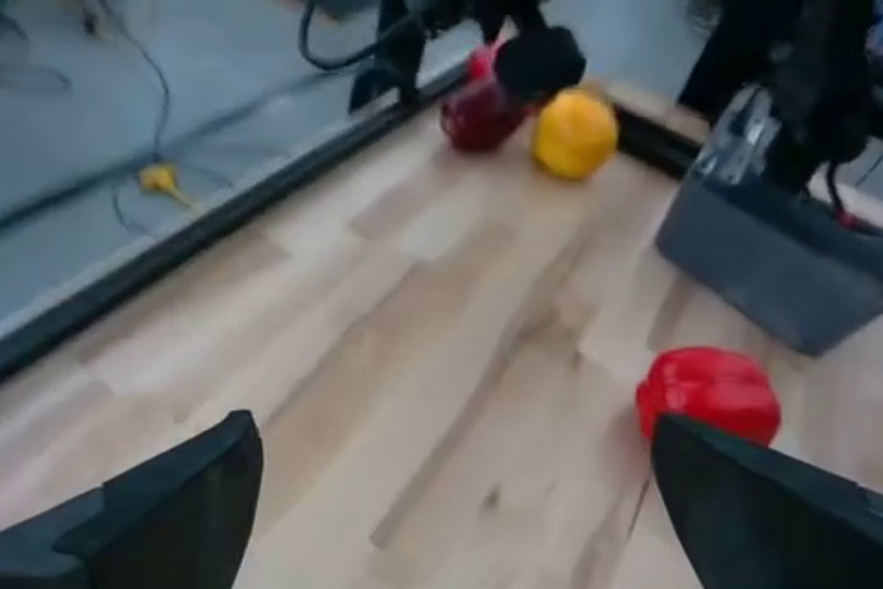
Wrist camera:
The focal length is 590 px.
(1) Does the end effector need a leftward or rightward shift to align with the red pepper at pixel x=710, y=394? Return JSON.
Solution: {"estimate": "right"}
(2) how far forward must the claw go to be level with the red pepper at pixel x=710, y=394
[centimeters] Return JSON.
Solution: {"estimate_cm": 24.0}
